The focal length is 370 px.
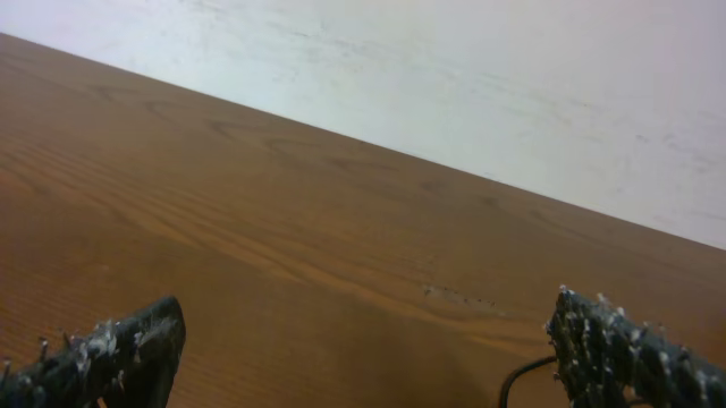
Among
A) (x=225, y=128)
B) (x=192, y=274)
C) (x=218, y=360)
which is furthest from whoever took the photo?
(x=225, y=128)

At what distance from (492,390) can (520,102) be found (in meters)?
0.42

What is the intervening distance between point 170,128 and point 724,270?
2.652ft

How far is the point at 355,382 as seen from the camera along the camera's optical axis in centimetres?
26.2

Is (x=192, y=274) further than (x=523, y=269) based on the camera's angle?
No

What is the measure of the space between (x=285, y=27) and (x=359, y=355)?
49.2 centimetres

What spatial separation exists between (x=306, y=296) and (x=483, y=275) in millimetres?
193

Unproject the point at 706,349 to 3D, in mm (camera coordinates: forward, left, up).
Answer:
(371, -351, -150)

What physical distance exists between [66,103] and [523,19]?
25.22 inches

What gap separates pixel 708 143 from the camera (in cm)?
51.8

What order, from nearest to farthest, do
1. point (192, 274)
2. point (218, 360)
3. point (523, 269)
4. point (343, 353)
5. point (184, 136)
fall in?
point (218, 360), point (343, 353), point (192, 274), point (523, 269), point (184, 136)

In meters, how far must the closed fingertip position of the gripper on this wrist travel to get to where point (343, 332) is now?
0.21

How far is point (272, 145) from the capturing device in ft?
1.77

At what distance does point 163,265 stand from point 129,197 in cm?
11.0

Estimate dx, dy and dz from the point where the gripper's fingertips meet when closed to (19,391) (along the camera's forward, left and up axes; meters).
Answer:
(-0.038, 0.052, 0.006)

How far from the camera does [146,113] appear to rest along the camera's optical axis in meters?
0.54

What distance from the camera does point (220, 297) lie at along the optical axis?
298 mm

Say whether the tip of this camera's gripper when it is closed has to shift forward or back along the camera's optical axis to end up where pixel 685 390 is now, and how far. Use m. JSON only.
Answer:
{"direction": "back", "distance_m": 0.038}

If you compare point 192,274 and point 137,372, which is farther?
point 192,274

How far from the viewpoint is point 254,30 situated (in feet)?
1.89

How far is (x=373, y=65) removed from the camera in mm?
563

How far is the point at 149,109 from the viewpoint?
55.1 centimetres

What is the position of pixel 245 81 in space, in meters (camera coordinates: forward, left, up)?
(0.618, 0.192, 0.204)

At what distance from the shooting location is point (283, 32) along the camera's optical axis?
56.9 centimetres

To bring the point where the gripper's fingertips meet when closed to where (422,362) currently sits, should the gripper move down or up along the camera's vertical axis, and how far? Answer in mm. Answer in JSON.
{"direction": "down", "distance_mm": 91}

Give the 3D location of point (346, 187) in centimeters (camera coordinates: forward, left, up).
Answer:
(48.7, 1.7, 1.9)

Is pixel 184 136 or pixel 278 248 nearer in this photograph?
pixel 278 248
